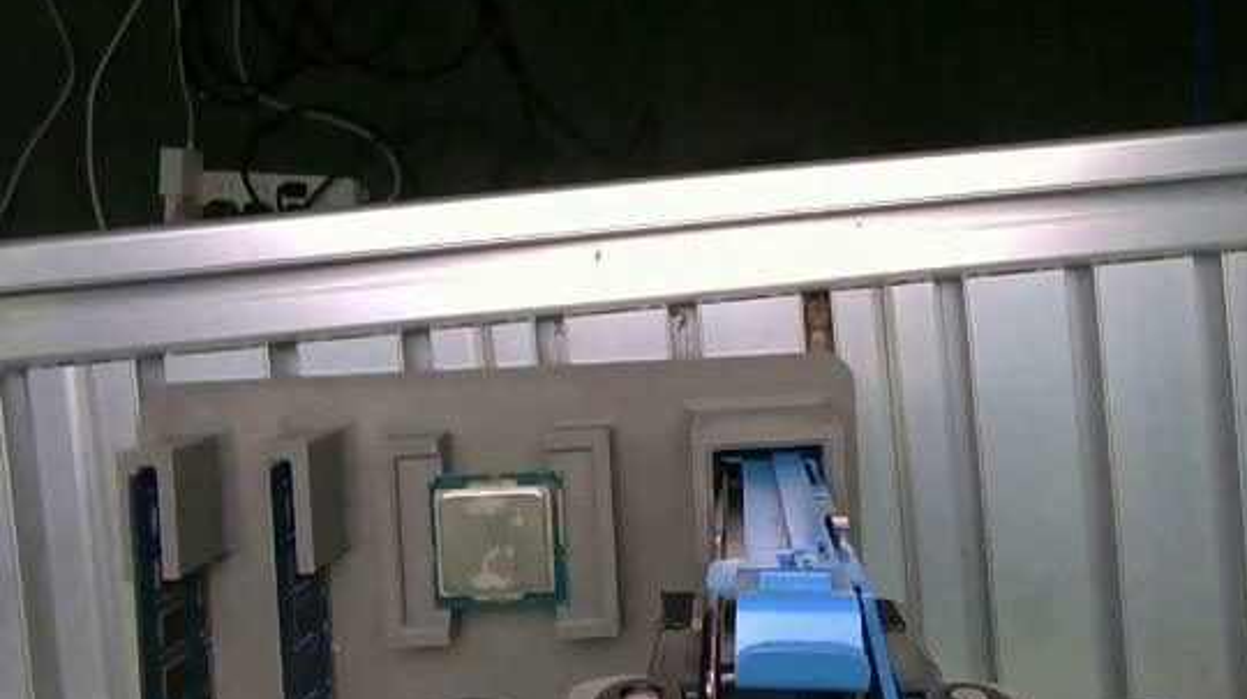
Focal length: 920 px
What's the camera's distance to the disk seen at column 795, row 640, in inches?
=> 4.6 in
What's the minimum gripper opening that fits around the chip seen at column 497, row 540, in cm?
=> 3.6 cm
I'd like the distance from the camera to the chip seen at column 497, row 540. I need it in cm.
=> 25.3 cm
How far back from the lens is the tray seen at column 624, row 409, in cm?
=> 26.6 cm
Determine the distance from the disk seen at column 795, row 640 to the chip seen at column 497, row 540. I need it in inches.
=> 6.2 in
